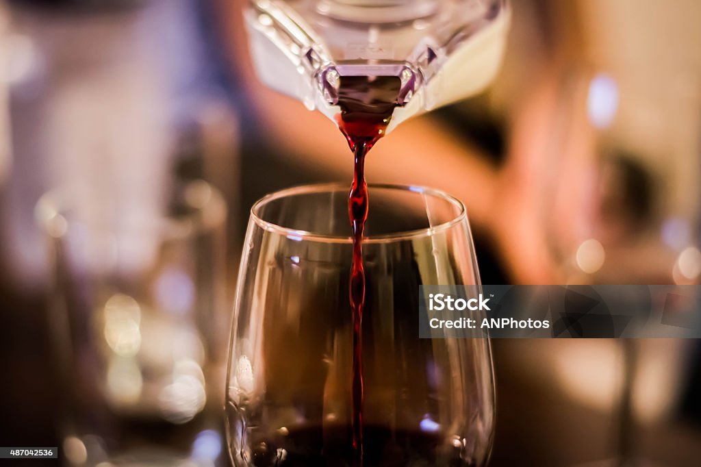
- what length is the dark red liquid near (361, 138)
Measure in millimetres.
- 132mm
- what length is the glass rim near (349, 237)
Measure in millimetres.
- 66mm
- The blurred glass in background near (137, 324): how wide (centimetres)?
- 7.9cm
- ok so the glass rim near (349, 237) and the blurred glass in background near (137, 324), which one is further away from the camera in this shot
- the blurred glass in background
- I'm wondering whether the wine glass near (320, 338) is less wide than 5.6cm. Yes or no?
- no
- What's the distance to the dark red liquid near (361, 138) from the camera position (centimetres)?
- 40.0cm
